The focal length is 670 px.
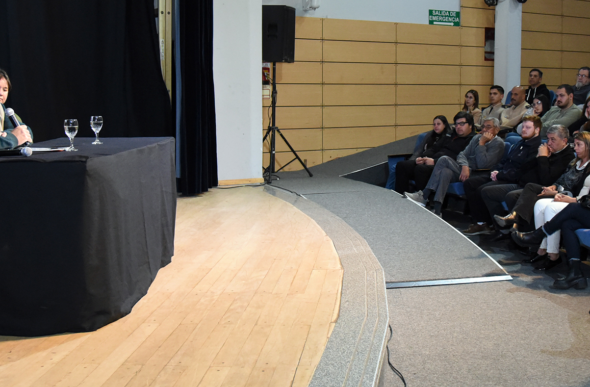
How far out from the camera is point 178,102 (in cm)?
592

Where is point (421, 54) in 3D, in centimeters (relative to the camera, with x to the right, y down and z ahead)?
(169, -187, 879)

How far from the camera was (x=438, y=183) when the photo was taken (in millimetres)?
5942

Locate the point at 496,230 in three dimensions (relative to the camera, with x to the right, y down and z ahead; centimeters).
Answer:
(156, 29, 506)

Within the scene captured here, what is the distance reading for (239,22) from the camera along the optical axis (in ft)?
20.4

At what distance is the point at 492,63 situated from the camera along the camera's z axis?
9.36 metres

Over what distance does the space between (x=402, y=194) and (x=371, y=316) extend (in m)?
3.71

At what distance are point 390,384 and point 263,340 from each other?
0.51 m

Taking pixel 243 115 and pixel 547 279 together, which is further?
pixel 243 115

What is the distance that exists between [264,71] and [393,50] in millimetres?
1878

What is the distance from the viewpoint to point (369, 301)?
300cm

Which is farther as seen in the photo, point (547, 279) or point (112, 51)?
point (112, 51)

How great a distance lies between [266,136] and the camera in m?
7.78

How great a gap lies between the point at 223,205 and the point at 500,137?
2579mm

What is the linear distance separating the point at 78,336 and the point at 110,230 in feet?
1.32

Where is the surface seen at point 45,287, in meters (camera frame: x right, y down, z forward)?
(-0.89, 0.33, 2.58)

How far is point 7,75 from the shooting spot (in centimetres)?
482

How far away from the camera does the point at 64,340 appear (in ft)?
8.52

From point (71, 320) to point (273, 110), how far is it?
15.4ft

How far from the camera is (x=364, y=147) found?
861cm

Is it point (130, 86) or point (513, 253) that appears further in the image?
point (130, 86)

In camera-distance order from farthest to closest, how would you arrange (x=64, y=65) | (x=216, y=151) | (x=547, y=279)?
(x=216, y=151)
(x=64, y=65)
(x=547, y=279)

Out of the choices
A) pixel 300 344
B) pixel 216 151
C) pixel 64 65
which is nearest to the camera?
pixel 300 344
